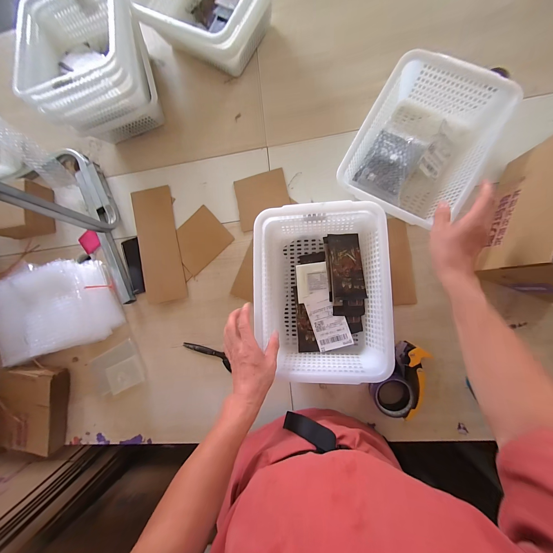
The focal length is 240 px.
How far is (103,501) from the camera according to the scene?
106.7 cm

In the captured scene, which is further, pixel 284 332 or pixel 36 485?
pixel 36 485

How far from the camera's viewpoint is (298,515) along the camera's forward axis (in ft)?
0.812

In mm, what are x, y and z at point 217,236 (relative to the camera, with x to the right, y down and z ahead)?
(-169, -115, 692)

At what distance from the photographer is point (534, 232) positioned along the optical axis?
16.28 inches

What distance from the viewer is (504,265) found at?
46.2 cm

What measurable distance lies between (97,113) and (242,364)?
726 millimetres

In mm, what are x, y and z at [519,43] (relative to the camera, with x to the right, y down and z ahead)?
(621, -594, 612)

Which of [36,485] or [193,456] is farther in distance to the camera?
[36,485]

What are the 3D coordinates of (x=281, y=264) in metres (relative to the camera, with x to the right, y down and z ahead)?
(0.011, -0.028, 0.586)

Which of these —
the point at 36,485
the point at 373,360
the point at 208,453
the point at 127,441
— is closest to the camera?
the point at 208,453

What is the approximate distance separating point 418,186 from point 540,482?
0.576m

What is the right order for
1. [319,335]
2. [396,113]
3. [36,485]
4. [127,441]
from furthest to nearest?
[36,485], [127,441], [396,113], [319,335]

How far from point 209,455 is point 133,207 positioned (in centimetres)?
67.7

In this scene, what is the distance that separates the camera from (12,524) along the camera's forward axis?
3.016 ft

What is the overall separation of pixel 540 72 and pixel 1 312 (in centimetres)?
158.8

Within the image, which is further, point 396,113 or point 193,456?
point 396,113

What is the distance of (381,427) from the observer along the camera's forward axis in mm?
596

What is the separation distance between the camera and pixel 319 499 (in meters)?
0.262

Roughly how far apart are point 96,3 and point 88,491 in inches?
71.45

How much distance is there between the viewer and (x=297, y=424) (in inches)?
17.56

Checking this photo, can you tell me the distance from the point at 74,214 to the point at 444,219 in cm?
78.0

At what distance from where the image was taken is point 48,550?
0.879 meters
